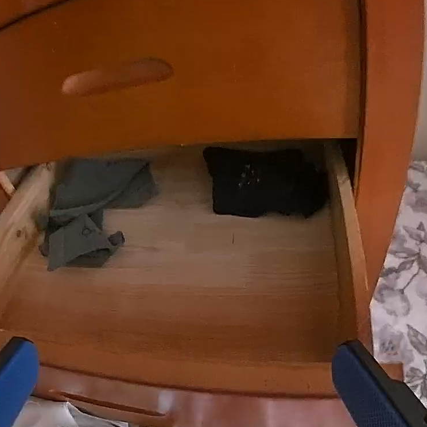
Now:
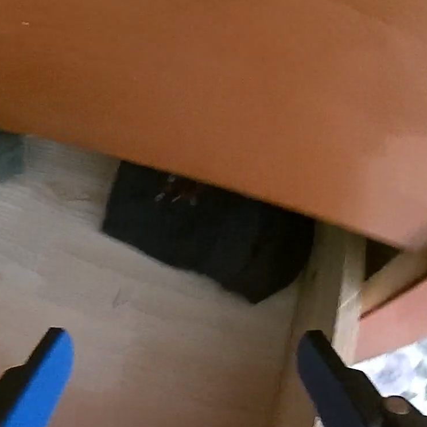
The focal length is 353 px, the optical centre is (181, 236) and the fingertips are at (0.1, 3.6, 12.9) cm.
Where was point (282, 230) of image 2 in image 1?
[308, 178]
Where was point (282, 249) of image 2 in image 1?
[313, 187]
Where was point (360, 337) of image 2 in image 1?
[360, 220]
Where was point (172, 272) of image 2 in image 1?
[259, 219]
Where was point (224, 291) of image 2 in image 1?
[288, 217]
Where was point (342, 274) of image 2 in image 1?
[337, 181]
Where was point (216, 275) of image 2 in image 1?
[280, 210]
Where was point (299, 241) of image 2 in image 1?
[321, 180]
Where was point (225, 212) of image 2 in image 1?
[275, 177]
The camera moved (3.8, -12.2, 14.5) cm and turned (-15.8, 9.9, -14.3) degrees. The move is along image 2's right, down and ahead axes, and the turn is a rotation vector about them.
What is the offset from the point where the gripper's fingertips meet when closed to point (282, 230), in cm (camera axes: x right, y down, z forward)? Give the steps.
Same point in image 1: (308, 178)
Lens distortion: small
Corrected for the turn = (308, 178) rotated by (15.8, -9.9, 14.3) degrees = (272, 105)
Parallax in y = 105 - 230 = -125 px
Pixels from centre = 105 - 236 = -131 px
Depth = (focal length × move down - pixels from centre × move ahead) / parallax = (353 × (-12.2) - (-131) × 14.5) / (-125) = (-4306.6 - (-1899.5)) / (-125) = -2407.1 / (-125) = 19.3 cm
Right of the camera ≈ 5.7 cm
Down from the camera ≈ -0.3 cm
Offset = (right, down, depth) - fingertips = (5.7, -0.3, 19.3) - (0.1, 3.6, 12.9) = (5.6, -3.9, 6.4) cm
Between the fingers? no
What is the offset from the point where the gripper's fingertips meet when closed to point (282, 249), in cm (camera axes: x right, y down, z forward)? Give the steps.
Same point in image 1: (313, 187)
Lens distortion: small
Corrected for the turn = (313, 187) rotated by (15.8, -9.9, 14.3) degrees = (274, 116)
Parallax in y = 116 - 249 = -133 px
Pixels from centre = 116 - 236 = -120 px
Depth = (focal length × move down - pixels from centre × move ahead) / parallax = (353 × (-12.2) - (-120) × 14.5) / (-133) = (-4306.6 - (-1740)) / (-133) = -2566.6 / (-133) = 19.3 cm
Right of the camera ≈ 5.7 cm
Down from the camera ≈ 0.8 cm
Offset = (right, down, depth) - fingertips = (5.7, 0.8, 19.3) - (0.1, 3.6, 12.9) = (5.6, -2.8, 6.4) cm
Between the fingers? no
